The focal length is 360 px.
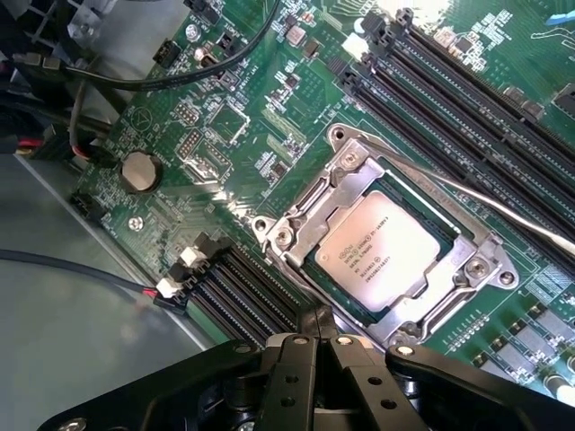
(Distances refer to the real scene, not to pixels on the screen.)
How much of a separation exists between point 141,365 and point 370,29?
180 mm

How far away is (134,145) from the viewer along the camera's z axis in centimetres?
18.7

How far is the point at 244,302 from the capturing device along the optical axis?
17.6 cm

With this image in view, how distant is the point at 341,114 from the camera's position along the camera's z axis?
16.0cm

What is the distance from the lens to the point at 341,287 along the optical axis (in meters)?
0.162

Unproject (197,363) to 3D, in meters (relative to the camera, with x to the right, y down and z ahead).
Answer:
(-0.024, 0.039, 0.095)

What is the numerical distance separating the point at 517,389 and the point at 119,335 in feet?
0.528

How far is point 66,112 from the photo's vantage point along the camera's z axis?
0.203 metres

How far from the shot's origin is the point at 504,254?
146mm

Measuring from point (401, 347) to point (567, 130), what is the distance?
11.2 centimetres

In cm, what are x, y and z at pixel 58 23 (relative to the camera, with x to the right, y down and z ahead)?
(-12.4, -10.6, 19.0)

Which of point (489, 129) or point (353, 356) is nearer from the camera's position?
point (353, 356)

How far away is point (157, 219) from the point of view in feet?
0.612

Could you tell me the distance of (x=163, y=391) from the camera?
0.083 metres

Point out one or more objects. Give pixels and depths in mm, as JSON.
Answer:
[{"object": "thin lever", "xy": [494, 204], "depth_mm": 142}, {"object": "green motherboard", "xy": [234, 135], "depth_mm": 173}, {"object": "cpu", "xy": [382, 252], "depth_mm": 152}]

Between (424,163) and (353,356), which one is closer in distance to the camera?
(353,356)

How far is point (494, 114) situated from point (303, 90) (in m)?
0.081
